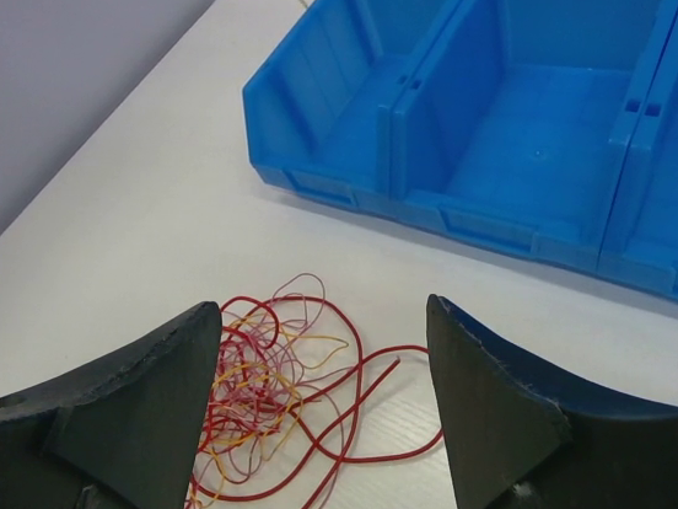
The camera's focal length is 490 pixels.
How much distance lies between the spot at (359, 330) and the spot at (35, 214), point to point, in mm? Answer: I get 491 millimeters.
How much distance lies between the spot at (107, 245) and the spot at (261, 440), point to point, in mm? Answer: I get 313 millimeters.
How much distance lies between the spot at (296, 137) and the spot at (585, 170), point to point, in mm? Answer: I get 262 millimeters.
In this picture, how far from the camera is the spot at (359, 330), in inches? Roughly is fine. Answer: It's roughly 15 inches from the lens.
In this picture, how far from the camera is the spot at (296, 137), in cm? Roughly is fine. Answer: Approximately 48 centimeters.
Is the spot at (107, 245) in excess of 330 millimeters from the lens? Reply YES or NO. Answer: YES
